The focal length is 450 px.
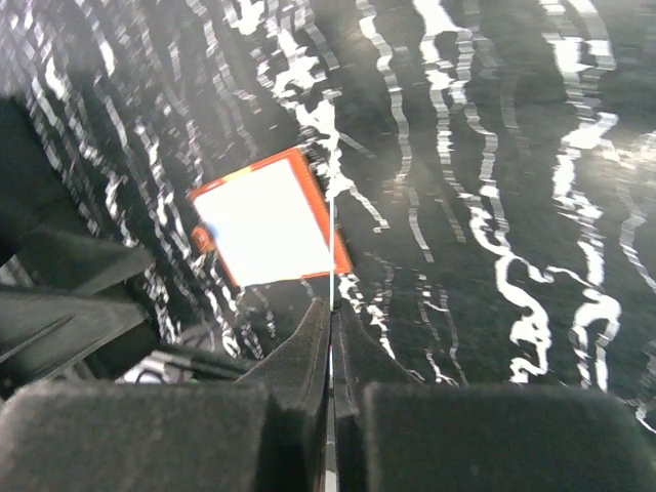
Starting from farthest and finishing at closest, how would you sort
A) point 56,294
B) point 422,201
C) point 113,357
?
1. point 113,357
2. point 422,201
3. point 56,294

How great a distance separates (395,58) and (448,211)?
0.097 metres

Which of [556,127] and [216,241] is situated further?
[216,241]

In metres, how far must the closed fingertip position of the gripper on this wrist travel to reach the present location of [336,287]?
0.224

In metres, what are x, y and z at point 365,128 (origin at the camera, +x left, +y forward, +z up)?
(-0.024, 0.289, 0.076)

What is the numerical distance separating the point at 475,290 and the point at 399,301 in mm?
64

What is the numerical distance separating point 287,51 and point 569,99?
0.178m

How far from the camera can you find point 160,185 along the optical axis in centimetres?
46.4

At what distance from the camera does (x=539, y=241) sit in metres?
0.253

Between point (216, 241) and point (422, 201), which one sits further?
point (216, 241)

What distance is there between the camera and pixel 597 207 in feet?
0.745

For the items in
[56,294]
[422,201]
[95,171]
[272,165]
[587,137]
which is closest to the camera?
[587,137]

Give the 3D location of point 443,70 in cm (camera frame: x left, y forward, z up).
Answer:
(-6.3, 24.3, 9.7)

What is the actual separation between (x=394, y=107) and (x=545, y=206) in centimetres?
10.6

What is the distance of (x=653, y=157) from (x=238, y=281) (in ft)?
1.168

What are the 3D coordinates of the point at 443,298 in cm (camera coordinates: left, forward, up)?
(-8.1, 31.2, -3.7)

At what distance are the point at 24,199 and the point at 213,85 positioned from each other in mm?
375

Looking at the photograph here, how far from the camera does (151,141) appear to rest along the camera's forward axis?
1.445 feet

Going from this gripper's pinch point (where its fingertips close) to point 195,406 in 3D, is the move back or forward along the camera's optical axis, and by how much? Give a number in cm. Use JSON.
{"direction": "back", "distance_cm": 11.6}

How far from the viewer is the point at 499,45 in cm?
22.2

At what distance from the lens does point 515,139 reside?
23.7 cm

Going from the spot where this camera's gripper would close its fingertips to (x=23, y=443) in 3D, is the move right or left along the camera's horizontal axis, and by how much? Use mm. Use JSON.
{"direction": "left", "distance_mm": 23}

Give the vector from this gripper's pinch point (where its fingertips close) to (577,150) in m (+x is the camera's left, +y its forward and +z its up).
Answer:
(-0.125, 0.072, 0.069)

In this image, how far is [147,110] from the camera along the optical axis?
0.421 m

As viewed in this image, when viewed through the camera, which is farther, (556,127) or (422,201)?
(422,201)

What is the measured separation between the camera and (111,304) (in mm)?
250

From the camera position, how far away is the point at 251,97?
33.7 centimetres
